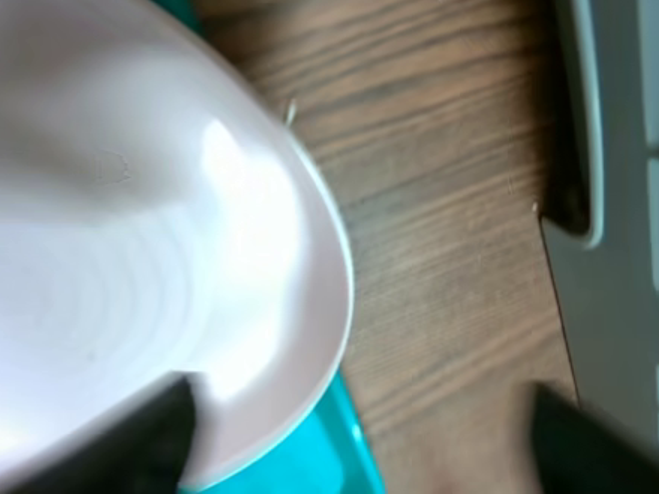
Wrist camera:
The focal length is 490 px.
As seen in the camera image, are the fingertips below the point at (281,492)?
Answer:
No.
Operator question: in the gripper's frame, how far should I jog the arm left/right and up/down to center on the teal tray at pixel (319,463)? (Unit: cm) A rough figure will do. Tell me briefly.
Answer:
Go 2 cm left and 12 cm down.
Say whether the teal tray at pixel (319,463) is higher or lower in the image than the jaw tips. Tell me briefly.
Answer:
The teal tray at pixel (319,463) is lower in the image.
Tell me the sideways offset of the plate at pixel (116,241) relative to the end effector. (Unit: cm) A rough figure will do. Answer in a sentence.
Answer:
In the left-right direction, the plate at pixel (116,241) is displaced from the claw by 7 cm left.
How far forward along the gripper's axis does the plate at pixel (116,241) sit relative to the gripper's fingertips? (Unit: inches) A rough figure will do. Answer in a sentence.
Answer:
The approach-axis offset between the TCP and the plate at pixel (116,241) is 2 in.
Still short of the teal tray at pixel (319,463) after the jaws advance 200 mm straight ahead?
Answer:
no
